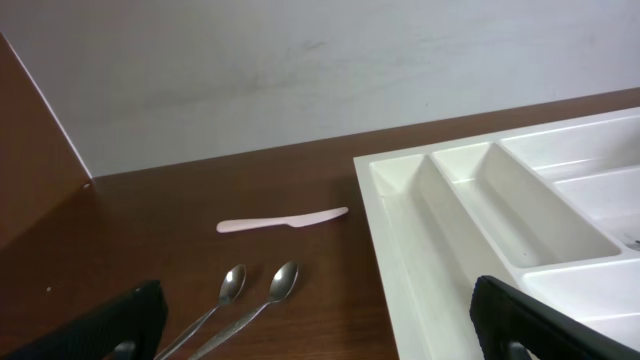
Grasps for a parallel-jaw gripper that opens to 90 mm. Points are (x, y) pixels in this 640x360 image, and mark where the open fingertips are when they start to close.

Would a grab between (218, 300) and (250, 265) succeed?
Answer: No

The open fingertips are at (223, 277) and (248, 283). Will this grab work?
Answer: Yes

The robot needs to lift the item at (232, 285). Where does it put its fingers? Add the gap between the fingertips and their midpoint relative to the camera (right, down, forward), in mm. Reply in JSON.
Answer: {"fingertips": [[216, 278], [254, 283]], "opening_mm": 47, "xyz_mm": [-91, 105, 340]}

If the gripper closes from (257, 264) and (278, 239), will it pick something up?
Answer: No

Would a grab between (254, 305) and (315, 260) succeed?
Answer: Yes

